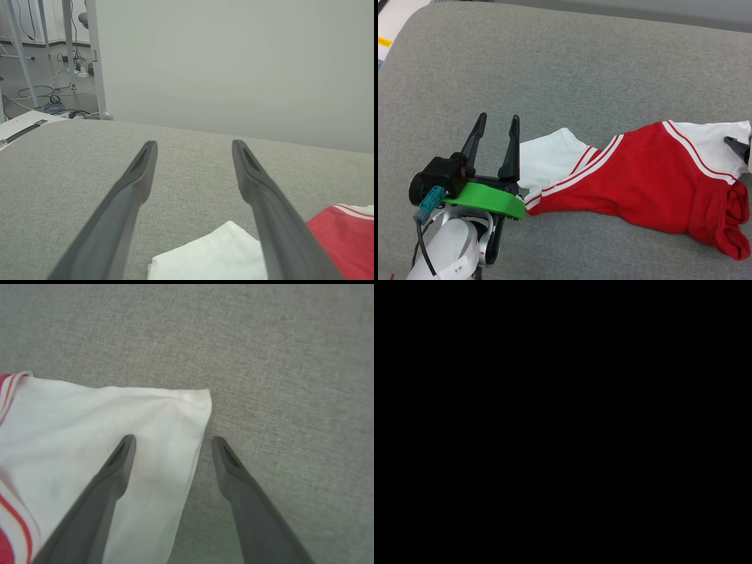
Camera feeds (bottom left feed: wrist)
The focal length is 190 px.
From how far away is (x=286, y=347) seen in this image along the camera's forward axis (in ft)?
0.377

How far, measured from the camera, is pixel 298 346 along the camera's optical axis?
0.115 meters

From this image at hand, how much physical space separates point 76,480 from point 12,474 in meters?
0.043

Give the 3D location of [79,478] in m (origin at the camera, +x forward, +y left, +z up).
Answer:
(0.103, 0.061, -0.031)

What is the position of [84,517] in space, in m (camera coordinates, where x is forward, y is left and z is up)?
(0.057, 0.032, -0.030)

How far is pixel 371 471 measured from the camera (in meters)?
0.107

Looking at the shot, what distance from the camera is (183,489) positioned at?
0.108m

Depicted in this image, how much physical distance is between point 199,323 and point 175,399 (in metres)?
0.051

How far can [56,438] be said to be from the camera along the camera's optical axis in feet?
0.351

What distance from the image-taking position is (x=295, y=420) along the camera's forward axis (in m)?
0.110

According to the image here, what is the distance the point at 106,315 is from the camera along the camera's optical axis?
0.401 feet

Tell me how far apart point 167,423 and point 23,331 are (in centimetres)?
13.0

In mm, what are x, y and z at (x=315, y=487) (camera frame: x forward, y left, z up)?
(107, -67, -34)

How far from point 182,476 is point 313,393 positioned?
8.5cm

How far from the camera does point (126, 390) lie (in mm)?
115

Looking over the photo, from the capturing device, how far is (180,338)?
4.65 inches

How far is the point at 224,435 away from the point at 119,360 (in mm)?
80

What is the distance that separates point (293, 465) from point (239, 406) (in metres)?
0.042
